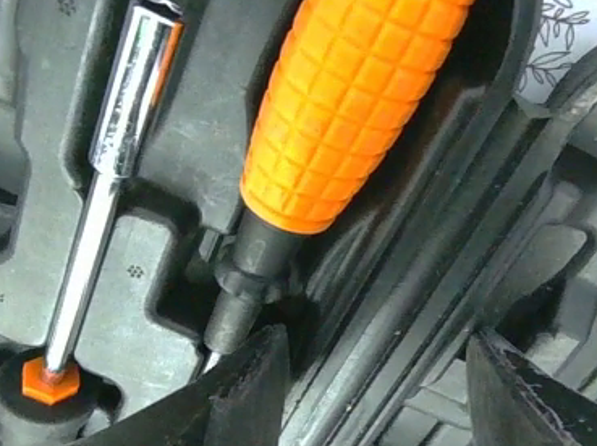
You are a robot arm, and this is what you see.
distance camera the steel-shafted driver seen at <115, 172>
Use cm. 13.1
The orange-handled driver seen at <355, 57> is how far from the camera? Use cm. 10.5
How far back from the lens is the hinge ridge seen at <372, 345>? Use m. 0.139
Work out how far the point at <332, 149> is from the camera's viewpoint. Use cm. 11.5
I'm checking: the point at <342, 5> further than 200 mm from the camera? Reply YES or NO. NO
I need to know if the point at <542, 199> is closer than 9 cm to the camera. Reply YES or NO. NO
